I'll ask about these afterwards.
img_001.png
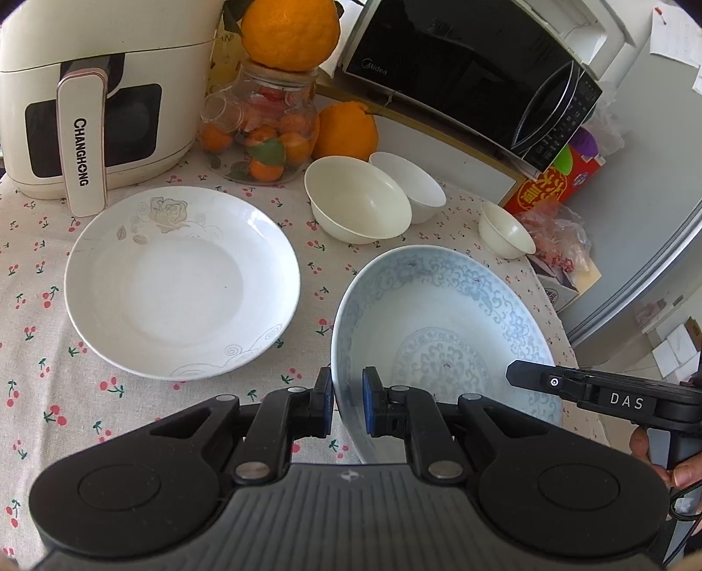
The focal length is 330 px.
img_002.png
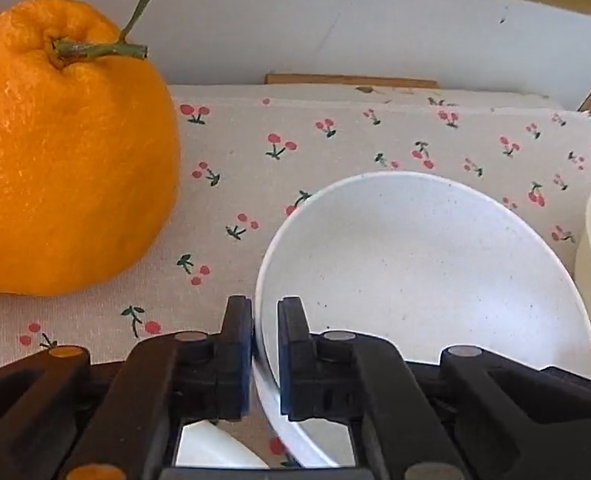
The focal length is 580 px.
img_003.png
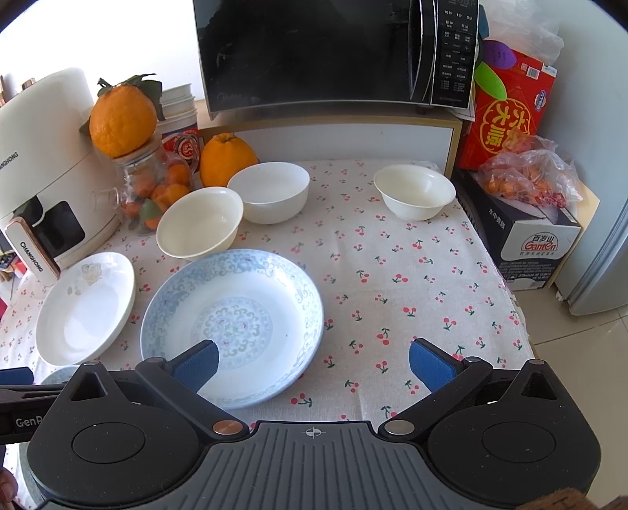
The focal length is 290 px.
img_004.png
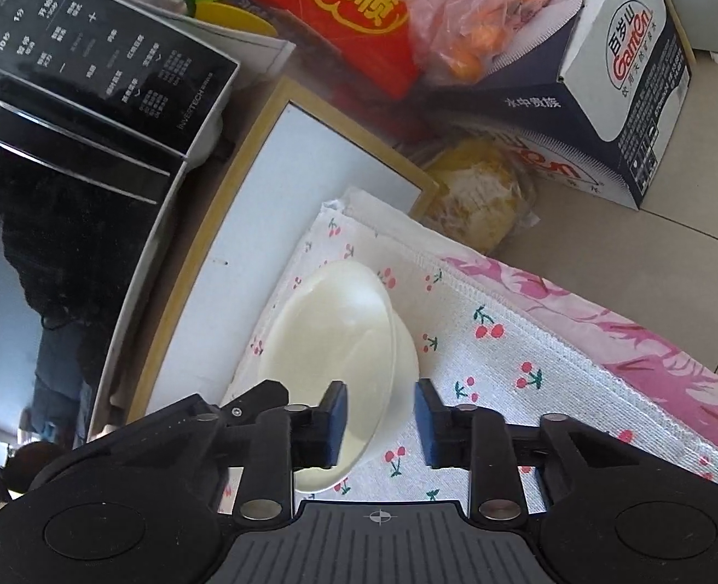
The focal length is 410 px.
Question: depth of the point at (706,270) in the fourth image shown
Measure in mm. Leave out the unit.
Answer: 335

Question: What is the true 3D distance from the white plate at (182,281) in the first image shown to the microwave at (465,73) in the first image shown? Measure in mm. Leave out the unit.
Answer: 481

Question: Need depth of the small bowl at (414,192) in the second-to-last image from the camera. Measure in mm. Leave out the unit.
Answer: 414

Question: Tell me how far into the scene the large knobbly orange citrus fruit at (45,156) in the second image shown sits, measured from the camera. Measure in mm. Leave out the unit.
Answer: 140

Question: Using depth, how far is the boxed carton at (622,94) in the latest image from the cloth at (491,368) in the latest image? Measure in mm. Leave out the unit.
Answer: 346

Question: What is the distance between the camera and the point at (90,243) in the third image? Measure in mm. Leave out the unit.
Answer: 356

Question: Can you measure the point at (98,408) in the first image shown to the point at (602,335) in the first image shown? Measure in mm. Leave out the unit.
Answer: 1132

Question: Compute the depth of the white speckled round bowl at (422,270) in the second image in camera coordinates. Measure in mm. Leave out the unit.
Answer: 199

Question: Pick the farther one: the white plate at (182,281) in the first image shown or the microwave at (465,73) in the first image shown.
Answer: microwave

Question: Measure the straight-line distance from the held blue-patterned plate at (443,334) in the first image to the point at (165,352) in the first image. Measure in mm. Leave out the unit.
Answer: 182

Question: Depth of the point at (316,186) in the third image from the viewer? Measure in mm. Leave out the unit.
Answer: 451

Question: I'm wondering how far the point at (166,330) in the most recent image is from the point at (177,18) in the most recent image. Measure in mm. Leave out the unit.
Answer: 261

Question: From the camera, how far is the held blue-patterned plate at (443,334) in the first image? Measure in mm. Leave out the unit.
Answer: 207

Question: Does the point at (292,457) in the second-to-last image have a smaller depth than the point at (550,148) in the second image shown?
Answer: Yes

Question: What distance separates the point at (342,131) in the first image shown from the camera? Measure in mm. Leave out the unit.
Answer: 365

